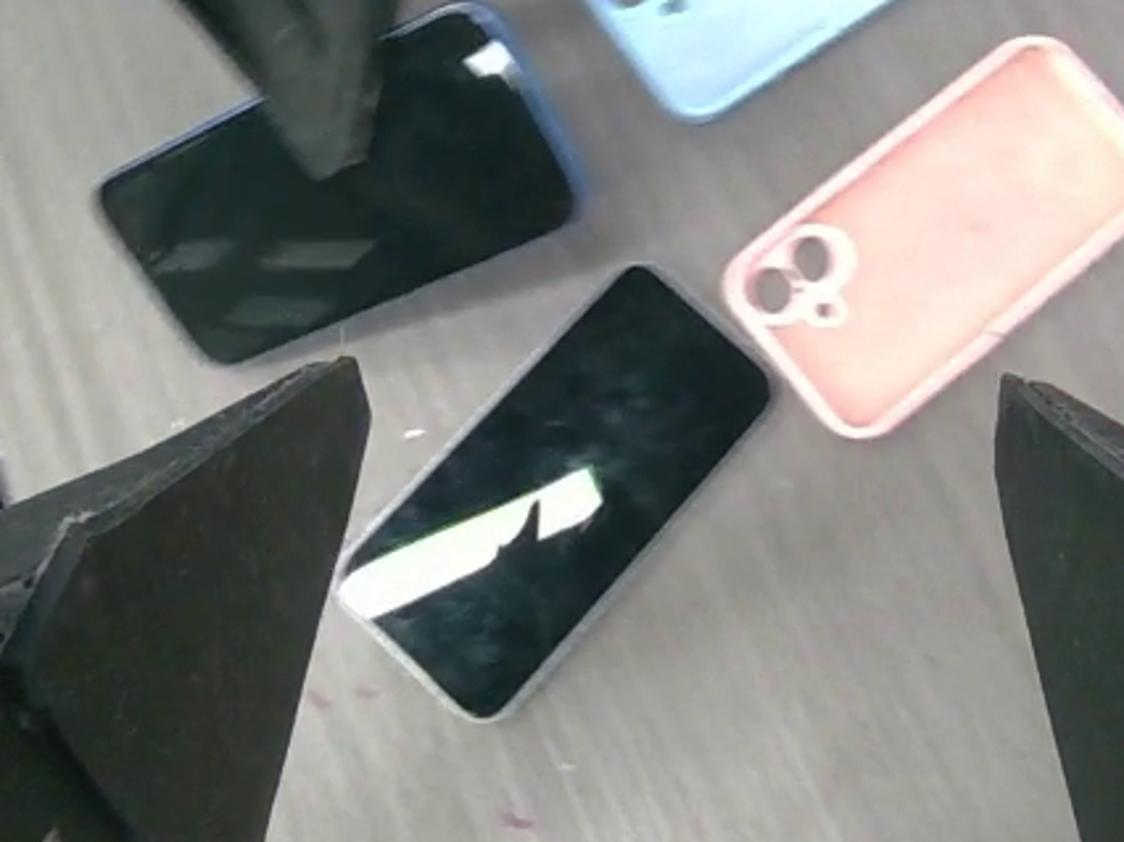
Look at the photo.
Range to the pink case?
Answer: 15.9 inches
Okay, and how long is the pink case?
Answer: 6.2 inches
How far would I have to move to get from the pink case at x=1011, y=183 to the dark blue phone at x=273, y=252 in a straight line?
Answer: 9.8 inches
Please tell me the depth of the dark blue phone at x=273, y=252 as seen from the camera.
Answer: 13.6 inches
